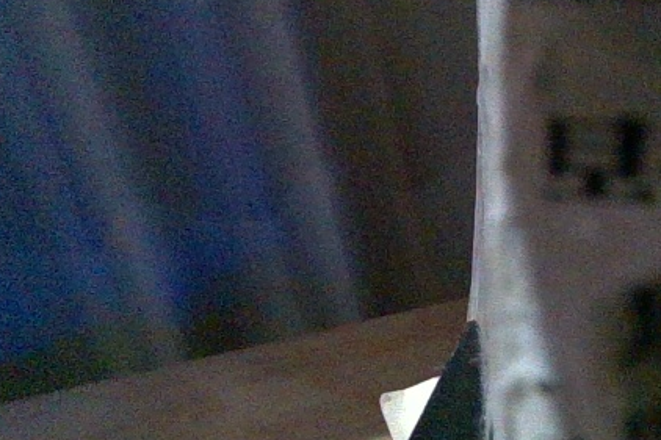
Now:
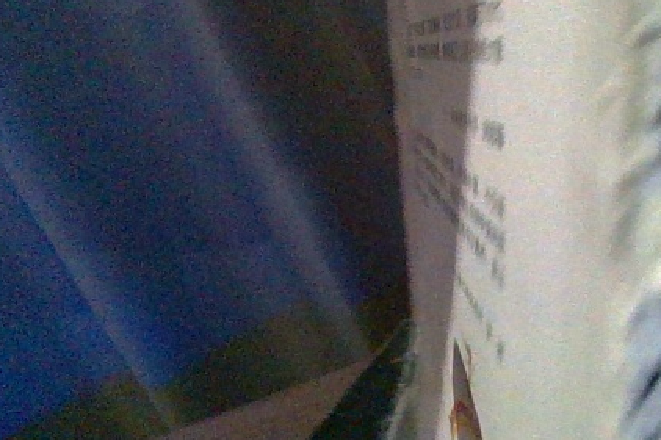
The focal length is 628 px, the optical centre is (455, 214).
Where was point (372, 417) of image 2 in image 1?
on the gripper
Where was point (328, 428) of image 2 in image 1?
on the gripper
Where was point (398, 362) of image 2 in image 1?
on the gripper
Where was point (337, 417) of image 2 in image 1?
on the gripper
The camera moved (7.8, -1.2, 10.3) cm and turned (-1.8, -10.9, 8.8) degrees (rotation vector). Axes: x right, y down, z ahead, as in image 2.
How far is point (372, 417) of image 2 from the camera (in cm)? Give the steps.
In image 1: it moves with the camera, so can't triangulate
Depth ≈ 7.6 cm
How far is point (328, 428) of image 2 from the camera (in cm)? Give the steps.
In image 1: it moves with the camera, so can't triangulate
Depth ≈ 7.5 cm
